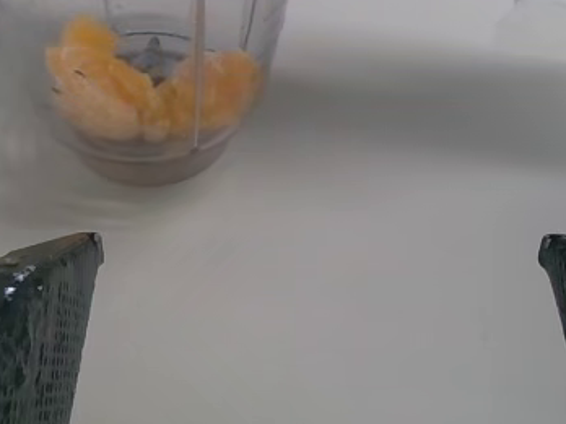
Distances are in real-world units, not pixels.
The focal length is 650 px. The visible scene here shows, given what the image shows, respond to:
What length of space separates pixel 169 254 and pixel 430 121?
0.472ft

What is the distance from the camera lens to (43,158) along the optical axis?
0.893 feet

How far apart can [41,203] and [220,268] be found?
8.0 cm

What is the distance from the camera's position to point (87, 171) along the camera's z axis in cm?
26.9

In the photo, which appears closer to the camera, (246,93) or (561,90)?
(246,93)

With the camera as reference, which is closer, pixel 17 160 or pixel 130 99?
pixel 130 99

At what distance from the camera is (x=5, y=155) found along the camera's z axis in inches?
10.72

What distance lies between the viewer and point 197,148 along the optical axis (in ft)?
0.849

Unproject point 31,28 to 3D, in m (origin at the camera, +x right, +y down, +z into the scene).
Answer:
(-0.076, -0.056, 0.189)

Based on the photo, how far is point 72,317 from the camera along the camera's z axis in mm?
88

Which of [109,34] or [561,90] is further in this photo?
[561,90]

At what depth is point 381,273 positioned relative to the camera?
249 millimetres

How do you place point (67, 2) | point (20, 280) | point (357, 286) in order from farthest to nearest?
point (357, 286) > point (67, 2) > point (20, 280)

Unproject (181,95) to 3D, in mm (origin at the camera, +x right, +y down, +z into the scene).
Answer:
(-37, -42, 228)

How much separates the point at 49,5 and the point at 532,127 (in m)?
0.232

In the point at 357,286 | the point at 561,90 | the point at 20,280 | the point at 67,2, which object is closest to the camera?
the point at 20,280

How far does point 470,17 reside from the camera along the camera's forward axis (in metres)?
0.377

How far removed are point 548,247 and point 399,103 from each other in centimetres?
22.2

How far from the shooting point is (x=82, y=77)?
0.673 ft

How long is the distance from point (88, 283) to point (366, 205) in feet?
0.609

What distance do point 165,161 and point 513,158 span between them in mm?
160

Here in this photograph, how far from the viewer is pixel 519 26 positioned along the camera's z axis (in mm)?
376

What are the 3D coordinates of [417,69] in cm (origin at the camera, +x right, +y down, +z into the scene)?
(6.9, -7.5, 33.6)
